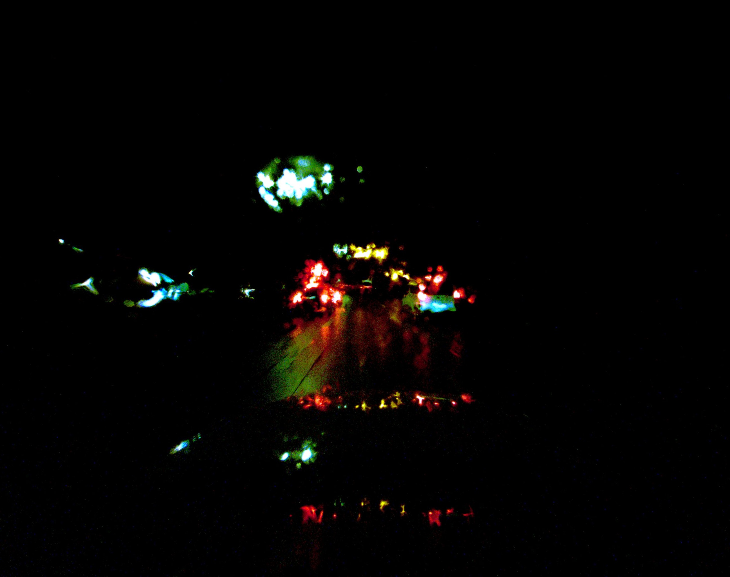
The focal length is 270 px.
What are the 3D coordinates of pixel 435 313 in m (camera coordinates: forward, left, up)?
(10.94, -2.63, -1.05)

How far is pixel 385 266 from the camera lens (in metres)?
70.3

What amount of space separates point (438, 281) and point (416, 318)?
1727mm

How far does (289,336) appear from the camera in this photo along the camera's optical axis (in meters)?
8.41

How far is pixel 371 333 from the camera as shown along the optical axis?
8882 millimetres

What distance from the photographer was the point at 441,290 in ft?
36.4

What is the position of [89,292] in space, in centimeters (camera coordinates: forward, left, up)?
(5066, 5199, -93)

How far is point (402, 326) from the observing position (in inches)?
419

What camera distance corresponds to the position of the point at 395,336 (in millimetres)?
8258

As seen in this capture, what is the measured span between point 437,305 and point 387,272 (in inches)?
2395

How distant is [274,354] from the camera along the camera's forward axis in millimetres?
6360

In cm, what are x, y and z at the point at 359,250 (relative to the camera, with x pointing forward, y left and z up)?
(3916, 149, 515)

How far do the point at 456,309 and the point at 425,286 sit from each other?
1547 mm

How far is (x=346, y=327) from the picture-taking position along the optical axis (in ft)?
33.9

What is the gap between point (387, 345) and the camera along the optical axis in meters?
7.17

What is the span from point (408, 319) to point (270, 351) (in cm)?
592

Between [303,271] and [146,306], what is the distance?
13.6 metres
